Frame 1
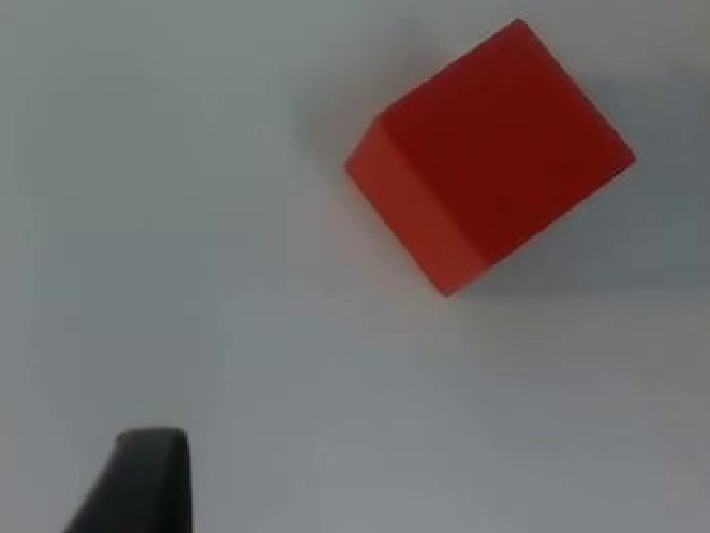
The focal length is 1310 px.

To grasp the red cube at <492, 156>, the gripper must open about 6.5 cm.
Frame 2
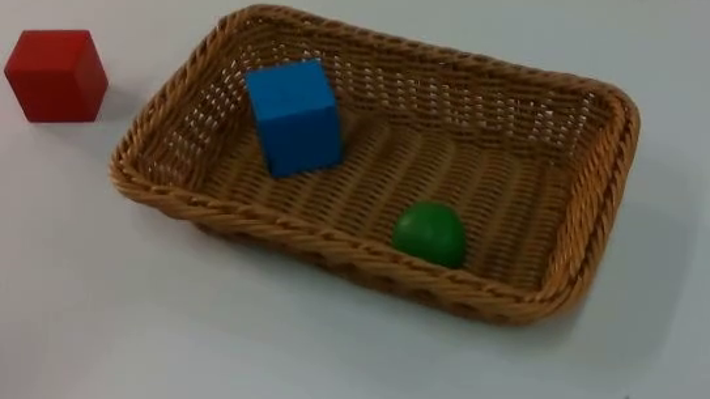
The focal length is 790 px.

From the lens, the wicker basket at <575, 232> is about 45.8 cm away.
